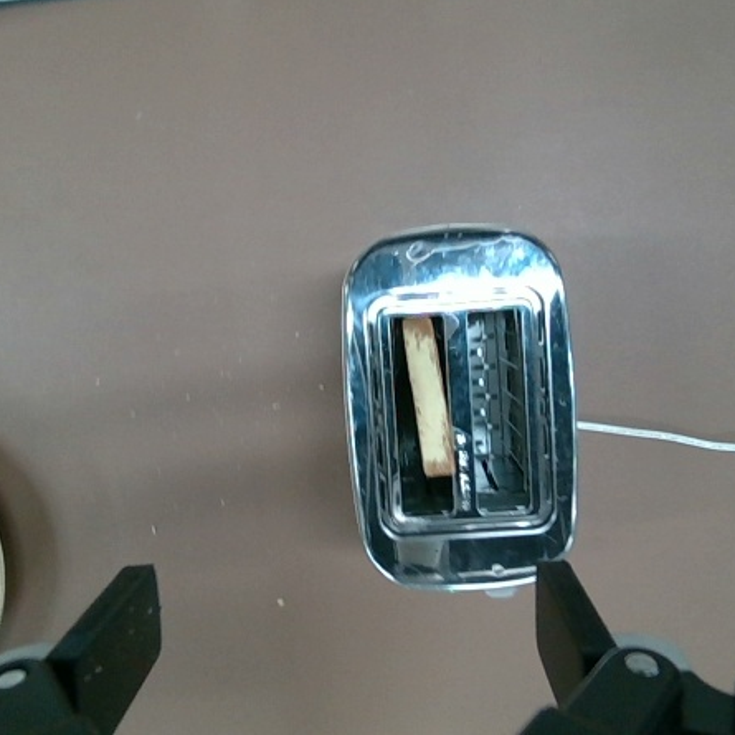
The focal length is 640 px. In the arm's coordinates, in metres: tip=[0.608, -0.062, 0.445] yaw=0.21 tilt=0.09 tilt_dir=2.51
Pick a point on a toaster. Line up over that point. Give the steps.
Toaster: pixel (459, 413)
Going straight down, the gripper lands at: (395, 409)
Offset right in the picture ≈ 0.043 m
Offset up in the picture ≈ -0.003 m
Picture right, in the arm's axes = (cos(yaw), sin(yaw)) = (cos(0.21), sin(0.21)) = (0.978, 0.208)
Picture up, in the arm's axes = (-sin(yaw), cos(yaw)) = (-0.208, 0.978)
Move = offset right · picture right + offset up · picture up = 0.043 · (0.978, 0.208) + (-0.003) · (-0.208, 0.978) = (0.043, 0.006) m
New position = tip + move = (0.608, -0.062) + (0.043, 0.006) = (0.651, -0.056) m
Distance to move = √(0.043² + 0.006²) = 0.043 m
Lined up before moving (within 0.02 m)? 0.043 ≥ 0.02, so no
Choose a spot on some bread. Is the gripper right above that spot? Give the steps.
Bread: pixel (430, 393)
Going straight down, the gripper lands at: (395, 409)
Offset right in the picture ≈ 0.024 m
Offset up in the picture ≈ 0.010 m
Picture right, in the arm's axes = (cos(yaw), sin(yaw)) = (cos(0.21), sin(0.21)) = (0.978, 0.208)
Picture up, in the arm's axes = (-sin(yaw), cos(yaw)) = (-0.208, 0.978)
Move = offset right · picture right + offset up · picture up = 0.024 · (0.978, 0.208) + 0.010 · (-0.208, 0.978) = (0.021, 0.015) m
New position = tip + move = (0.608, -0.062) + (0.021, 0.015) = (0.629, -0.047) m
Distance to move = √(0.021² + 0.015²) = 0.026 m
Lined up (within 0.02 m)? 0.026 ≥ 0.02, so no
